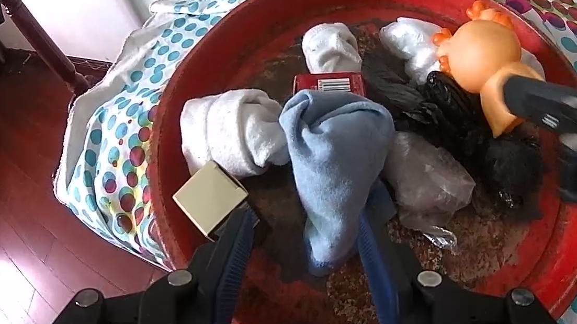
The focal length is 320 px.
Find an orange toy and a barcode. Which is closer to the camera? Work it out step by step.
Orange toy: pixel (482, 54), depth ≈ 16.3 cm
Barcode: pixel (328, 82), depth ≈ 19.4 cm
Comparison: 16.3 < 19.4
Answer: orange toy
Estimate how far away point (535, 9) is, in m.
0.280
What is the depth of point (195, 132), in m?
0.188
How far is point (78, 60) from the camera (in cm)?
119.3
